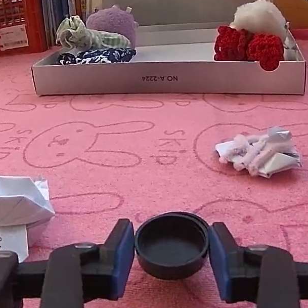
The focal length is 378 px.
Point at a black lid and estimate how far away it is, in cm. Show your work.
Position in the image: (172, 244)
Edge pixels: (171, 212), (173, 280)
Size in the image = √((173 - 171)² + (280 - 212)²) = 68 px
True size ≈ 2.9 cm
Depth = focal length × true size / size in the image = 378 × 2.9 / 68 = 16.1 cm
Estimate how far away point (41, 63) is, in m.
0.427
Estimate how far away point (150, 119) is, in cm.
32.9
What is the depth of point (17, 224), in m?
0.178
